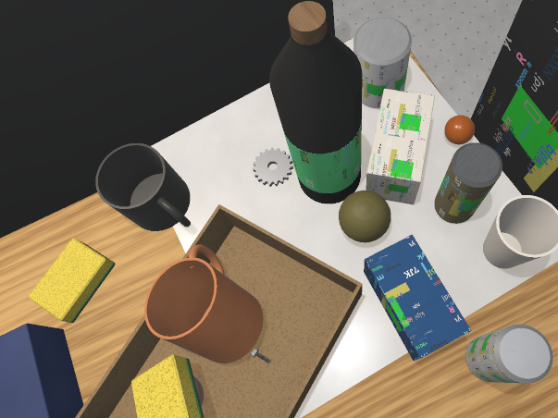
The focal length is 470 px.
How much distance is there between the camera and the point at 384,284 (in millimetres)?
525

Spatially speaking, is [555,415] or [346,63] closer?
[346,63]

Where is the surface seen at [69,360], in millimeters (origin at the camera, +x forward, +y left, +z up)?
(626, 267, -194)

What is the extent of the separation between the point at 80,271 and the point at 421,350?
441mm

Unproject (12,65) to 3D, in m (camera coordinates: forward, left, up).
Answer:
(0.822, 0.444, 0.241)

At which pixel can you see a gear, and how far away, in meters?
[278,172], 0.665 meters

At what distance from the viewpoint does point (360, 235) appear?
0.574 meters

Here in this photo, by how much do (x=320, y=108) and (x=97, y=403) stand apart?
0.414 metres

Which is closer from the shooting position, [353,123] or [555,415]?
[353,123]

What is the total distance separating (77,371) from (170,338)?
21.3cm

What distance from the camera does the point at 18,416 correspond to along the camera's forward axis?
0.541m

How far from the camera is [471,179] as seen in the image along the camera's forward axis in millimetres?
487

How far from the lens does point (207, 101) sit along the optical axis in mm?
1111

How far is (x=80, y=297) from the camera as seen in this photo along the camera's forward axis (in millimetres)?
633

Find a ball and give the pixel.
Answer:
(459, 129)

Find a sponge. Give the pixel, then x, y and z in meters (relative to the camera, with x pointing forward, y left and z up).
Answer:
(168,411), at (0.497, 0.113, -0.209)

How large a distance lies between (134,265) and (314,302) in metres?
0.252

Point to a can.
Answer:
(510, 355)

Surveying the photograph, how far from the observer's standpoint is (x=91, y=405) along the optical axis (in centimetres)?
53.9

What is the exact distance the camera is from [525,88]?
852mm
